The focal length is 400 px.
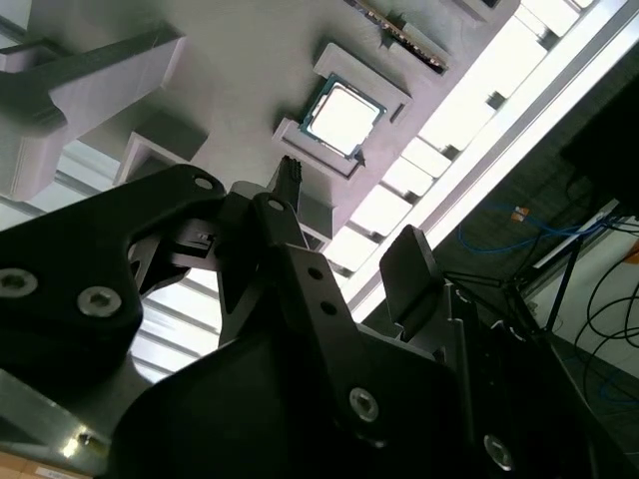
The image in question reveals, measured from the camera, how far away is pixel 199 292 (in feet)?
1.087

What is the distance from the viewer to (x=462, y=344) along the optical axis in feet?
0.313

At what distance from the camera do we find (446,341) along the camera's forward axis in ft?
0.332

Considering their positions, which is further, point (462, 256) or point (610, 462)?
point (462, 256)

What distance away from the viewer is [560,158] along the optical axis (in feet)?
3.741

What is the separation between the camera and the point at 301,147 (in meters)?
0.241

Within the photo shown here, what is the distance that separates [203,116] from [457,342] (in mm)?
204

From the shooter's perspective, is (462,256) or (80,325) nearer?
(80,325)

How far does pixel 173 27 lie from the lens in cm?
21.4

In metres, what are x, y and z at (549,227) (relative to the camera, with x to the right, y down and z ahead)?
(0.750, -0.030, 1.273)

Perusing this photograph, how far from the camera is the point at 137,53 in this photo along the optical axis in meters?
0.170

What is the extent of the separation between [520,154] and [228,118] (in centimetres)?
18.9

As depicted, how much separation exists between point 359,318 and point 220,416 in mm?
288

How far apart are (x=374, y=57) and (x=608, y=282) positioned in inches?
53.50

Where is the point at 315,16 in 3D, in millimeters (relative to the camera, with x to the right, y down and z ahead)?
(-2, -117, 210)

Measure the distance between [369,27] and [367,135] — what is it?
0.187 feet

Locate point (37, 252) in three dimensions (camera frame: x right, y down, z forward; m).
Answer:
(-0.049, 0.003, 0.068)

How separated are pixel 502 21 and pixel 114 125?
0.234 m

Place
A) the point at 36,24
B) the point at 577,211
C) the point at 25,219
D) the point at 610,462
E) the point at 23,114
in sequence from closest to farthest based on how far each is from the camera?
the point at 610,462
the point at 23,114
the point at 36,24
the point at 25,219
the point at 577,211

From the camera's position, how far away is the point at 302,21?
0.693 feet

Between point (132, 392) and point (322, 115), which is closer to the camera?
point (132, 392)

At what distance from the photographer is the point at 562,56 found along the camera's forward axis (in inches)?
8.83

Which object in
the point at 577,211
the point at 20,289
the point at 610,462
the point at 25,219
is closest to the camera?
the point at 20,289
